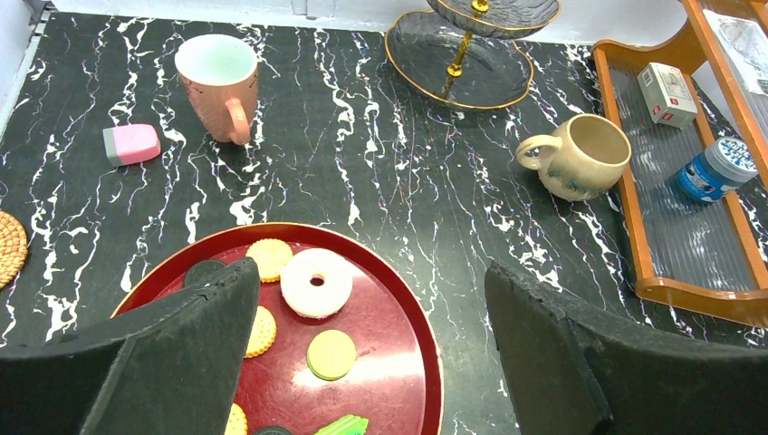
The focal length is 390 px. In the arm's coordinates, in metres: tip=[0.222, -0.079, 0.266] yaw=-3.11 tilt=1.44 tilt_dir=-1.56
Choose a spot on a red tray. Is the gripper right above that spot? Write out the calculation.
Red tray: at (388, 391)
Spot straight below the gripper: (323, 383)
Error right in the picture ≈ 0.060 m
Error up in the picture ≈ -0.006 m
Picture right, in the arm's axes = (cos(yaw), sin(yaw)) = (cos(-3.11), sin(-3.11)) = (-1.000, -0.032)
Picture up, in the arm's axes = (-sin(yaw), cos(yaw)) = (0.032, -1.000)
Move = error right × picture right + error up × picture up = 0.060 × (-1.000, -0.032) + (-0.006) × (0.032, -1.000) = (-0.060, 0.004) m
Target = tip + move = (0.222, -0.079) + (-0.060, 0.004) = (0.162, -0.075) m
Length of the move = √((-0.060)² + 0.004²) = 0.060 m
Lined up (within 0.02 m)? 0.060 ≥ 0.02, so no
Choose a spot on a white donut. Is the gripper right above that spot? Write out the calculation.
White donut: at (315, 275)
Spot straight below the gripper: (323, 383)
Error right in the picture ≈ -0.016 m
Error up in the picture ≈ 0.097 m
Picture right, in the arm's axes = (cos(yaw), sin(yaw)) = (cos(-3.11), sin(-3.11)) = (-1.000, -0.032)
Picture up, in the arm's axes = (-sin(yaw), cos(yaw)) = (0.032, -1.000)
Move = error right × picture right + error up × picture up = -0.016 × (-1.000, -0.032) + 0.097 × (0.032, -1.000) = (0.019, -0.096) m
Target = tip + move = (0.222, -0.079) + (0.019, -0.096) = (0.241, -0.175) m
Length of the move = √(0.019² + (-0.096)²) = 0.098 m
Lined up (within 0.02 m)? 0.098 ≥ 0.02, so no
